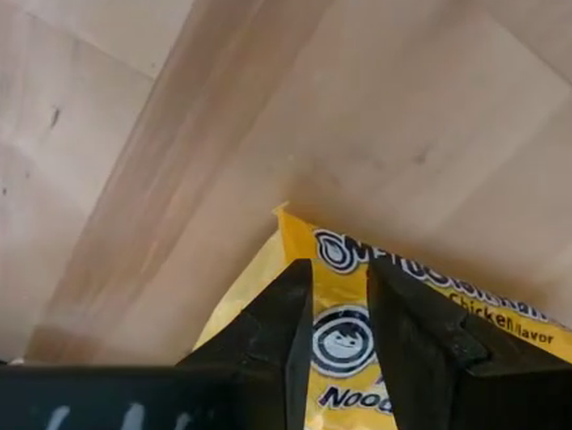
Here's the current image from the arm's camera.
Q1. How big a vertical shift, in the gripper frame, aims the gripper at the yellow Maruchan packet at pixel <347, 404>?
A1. 1.8 inches down

